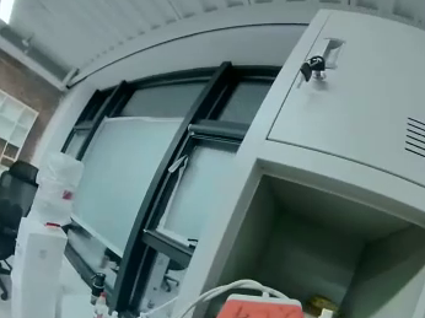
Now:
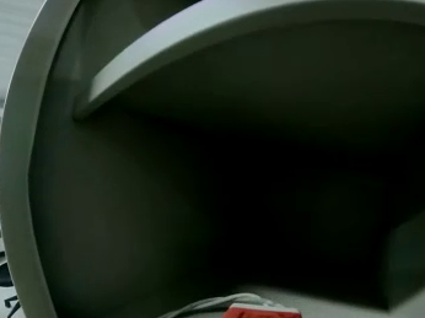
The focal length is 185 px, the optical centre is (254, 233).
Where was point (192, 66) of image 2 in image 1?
moved
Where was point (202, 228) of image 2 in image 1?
out of view
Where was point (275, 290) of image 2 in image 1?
out of view
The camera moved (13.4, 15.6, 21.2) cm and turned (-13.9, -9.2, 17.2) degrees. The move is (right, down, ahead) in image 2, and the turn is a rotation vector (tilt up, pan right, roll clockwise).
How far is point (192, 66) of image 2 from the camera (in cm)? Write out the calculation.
Same point in image 1: it moved, so can't triangulate
Depth by eye ≈ 7.4 cm
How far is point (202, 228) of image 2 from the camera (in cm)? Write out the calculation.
Same point in image 1: out of view, so can't triangulate
Depth by eye ≈ 27.7 cm
